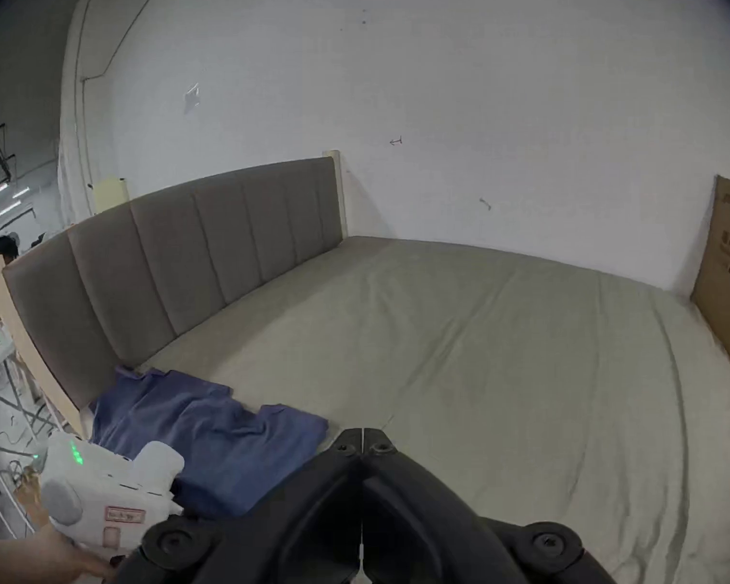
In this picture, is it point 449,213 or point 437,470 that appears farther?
point 449,213

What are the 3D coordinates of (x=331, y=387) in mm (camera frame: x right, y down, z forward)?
(-53, 148, 405)

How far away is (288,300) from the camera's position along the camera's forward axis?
0.69m

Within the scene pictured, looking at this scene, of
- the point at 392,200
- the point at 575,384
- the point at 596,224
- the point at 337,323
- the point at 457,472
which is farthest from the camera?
the point at 392,200

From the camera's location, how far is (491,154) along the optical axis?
31.14 inches

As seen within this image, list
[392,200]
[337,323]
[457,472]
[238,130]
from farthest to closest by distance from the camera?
[238,130] > [392,200] > [337,323] > [457,472]

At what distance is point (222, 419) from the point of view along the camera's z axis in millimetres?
338

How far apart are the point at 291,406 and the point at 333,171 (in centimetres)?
94.2

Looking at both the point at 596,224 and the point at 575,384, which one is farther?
the point at 596,224

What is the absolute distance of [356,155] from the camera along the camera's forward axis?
3.402 feet

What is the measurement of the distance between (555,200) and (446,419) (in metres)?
0.83

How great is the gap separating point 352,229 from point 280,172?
46.6cm

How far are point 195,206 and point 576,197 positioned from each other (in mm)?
1129

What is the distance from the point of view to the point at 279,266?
867mm

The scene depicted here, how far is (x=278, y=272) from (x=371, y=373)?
56.1 cm

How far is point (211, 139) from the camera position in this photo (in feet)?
4.57

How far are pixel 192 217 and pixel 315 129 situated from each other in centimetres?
74.8

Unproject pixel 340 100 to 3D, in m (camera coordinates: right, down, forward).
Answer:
(-0.096, -0.789, 0.950)

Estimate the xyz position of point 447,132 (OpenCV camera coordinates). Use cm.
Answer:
(28.4, -56.2, 83.2)

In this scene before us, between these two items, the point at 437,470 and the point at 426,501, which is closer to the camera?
the point at 426,501

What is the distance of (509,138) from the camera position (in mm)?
734

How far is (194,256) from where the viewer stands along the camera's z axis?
0.60 metres

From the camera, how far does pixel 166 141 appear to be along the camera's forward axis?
5.430 ft
